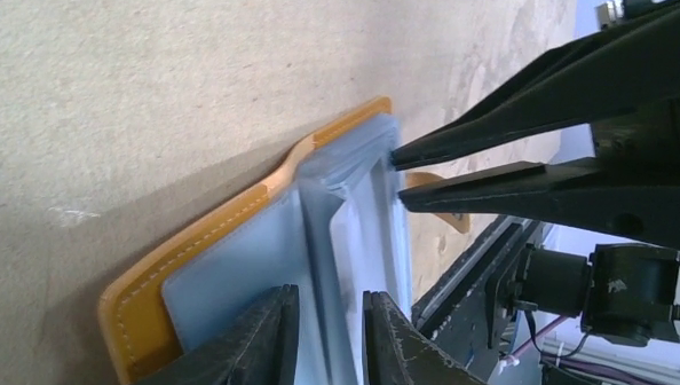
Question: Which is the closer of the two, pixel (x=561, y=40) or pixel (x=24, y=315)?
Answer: Pixel (x=24, y=315).

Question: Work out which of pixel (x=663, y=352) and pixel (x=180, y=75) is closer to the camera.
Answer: Pixel (x=180, y=75).

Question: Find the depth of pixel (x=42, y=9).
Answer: 9.9 cm.

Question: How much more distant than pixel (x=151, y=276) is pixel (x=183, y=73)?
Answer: 2.1 cm.

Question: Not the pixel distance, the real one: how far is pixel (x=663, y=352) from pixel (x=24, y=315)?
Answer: 86.4 cm.

